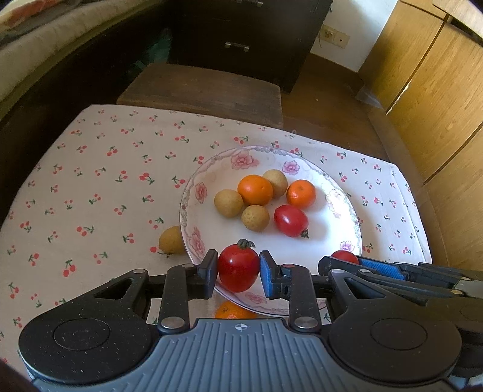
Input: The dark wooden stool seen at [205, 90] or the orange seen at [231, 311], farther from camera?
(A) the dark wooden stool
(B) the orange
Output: A
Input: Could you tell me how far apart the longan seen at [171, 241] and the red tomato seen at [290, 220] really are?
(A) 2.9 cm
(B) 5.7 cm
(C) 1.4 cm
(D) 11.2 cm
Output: D
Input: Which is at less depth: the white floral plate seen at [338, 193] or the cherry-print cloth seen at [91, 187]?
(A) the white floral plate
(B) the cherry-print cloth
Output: B
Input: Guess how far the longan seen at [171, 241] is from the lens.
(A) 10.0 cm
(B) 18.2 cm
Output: B
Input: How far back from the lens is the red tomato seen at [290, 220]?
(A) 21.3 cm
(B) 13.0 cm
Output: A
